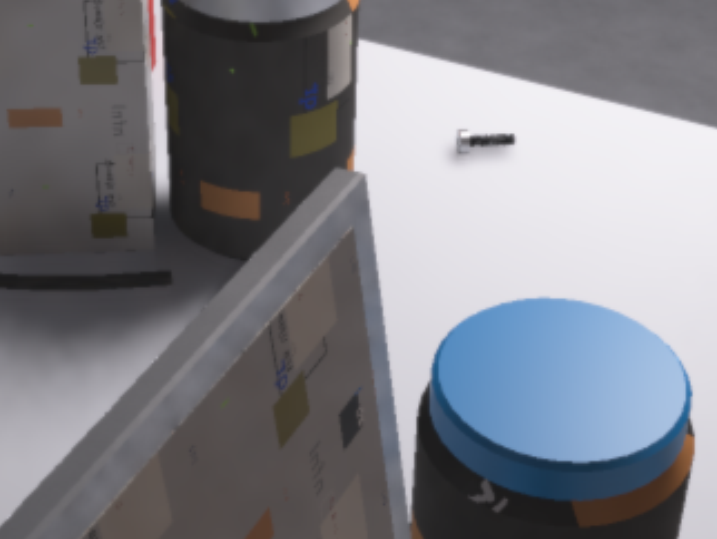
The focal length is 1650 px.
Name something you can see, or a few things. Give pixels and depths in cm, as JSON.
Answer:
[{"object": "box", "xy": [65, 72], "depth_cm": 63.8}, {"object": "jar", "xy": [548, 491], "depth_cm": 46.7}]

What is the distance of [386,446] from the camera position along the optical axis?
1.302ft

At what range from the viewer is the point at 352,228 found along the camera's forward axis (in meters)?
0.36

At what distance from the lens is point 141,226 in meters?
0.69

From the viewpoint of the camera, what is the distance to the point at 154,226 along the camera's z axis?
2.304 feet

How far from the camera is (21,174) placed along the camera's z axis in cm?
66.5

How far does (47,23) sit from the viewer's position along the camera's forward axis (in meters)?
0.62

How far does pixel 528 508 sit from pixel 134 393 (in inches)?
7.73

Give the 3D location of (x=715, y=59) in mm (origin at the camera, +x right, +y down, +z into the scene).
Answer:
(446, -262, 2044)

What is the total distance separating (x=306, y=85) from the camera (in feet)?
2.09

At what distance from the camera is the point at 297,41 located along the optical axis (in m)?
0.62

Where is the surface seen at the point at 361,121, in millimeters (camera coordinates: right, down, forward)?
(2, -70, 781)
